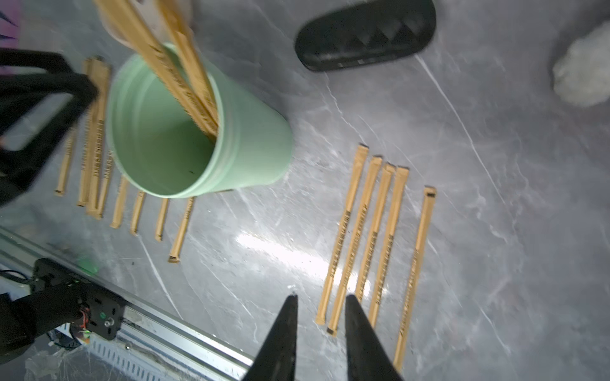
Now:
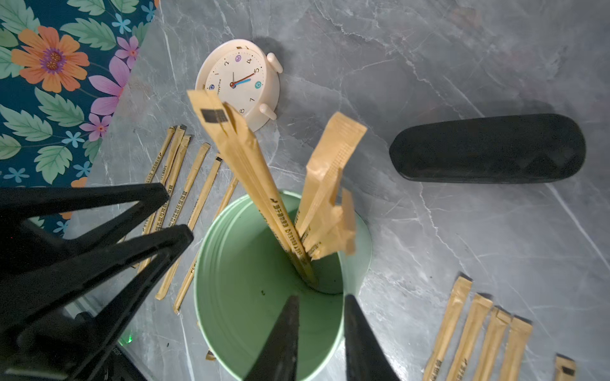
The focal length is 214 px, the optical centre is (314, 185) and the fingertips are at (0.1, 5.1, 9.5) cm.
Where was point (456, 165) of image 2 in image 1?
[343, 47]
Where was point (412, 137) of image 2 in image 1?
[309, 28]
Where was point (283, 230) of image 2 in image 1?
[182, 93]
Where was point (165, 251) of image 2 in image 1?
[69, 97]
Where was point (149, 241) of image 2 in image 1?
[44, 79]
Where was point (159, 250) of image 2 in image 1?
[61, 92]
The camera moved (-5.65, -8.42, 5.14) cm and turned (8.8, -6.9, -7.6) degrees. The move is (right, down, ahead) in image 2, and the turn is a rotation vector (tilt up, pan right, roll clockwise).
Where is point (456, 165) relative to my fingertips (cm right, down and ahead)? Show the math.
In image 1: (343, 47)
Lens distortion: small
Corrected for the turn = (343, 47) rotated by (-8.8, 6.9, 7.6) degrees = (381, 93)
Disparity in x = 381 − 456 = -75 px
Pixels from centre = 381 − 314 = 67 px
Depth = (focal length × move right − pixels from centre × move ahead) / disparity = (214 × (-5.65) − 67 × 5.14) / (-75) = (-1209.1 − 344.38) / (-75) = -1553.48 / (-75) = 20.7 cm
Right of the camera ≈ 13.6 cm
Down from the camera ≈ -1.7 cm
Offset = (right, down, depth) − fingertips = (13.6, -1.7, 20.7) − (0.1, 5.1, 9.5) = (13.5, -6.8, 11.2) cm
If I closed now, would that point be between the fingertips? no
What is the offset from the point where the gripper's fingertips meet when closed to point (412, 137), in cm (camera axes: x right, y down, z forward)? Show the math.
In image 1: (309, 28)
Lens distortion: small, but non-square pixels can throw off triangulation
Depth ≈ 22.7 cm
Right of the camera ≈ 10.4 cm
Down from the camera ≈ -4.7 cm
Offset = (right, down, depth) − fingertips = (10.4, -4.7, 22.7) − (0.1, 5.1, 9.5) = (10.3, -9.8, 13.2) cm
If I closed now, would that point be between the fingertips? no
